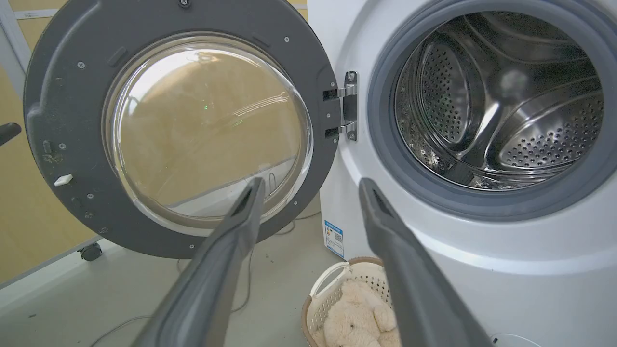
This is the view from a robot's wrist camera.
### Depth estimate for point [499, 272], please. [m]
0.366 m

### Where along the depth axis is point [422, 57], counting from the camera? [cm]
69.6 cm

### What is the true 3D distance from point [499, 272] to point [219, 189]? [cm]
47.0 cm

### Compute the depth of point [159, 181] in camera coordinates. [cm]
33.9 cm

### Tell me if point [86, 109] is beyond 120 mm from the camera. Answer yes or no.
Yes

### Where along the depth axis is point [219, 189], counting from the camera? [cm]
37.1 cm

